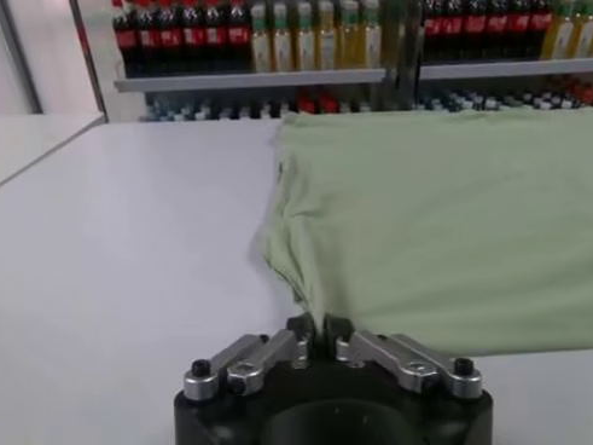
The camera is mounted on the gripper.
How far away does the shirt at (488,217) sit from the point where this was shot (millimeters)? Roughly is fine.
=> 312 mm
What's the camera's distance to the surface at (406,85) (millimeters)? Roughly is fine.
=> 1220 mm
Would the surface at (260,287) be farther from the viewpoint than the surface at (296,215)? (yes/no)
=> No
How far off is the shirt at (488,217) from the surface at (568,152) (millimeters)? Roughly is fine.
=> 201 mm
how far the surface at (296,215) from the surface at (76,74)
I need it in millimeters. Roughly is fine.
=> 2104 mm
What's the distance to the surface at (76,74) from the camera position (millimeters)? Roughly is fine.
=> 1960 mm
Compare the surface at (174,382) with the surface at (91,161): which one is closer to the camera?
=> The surface at (174,382)
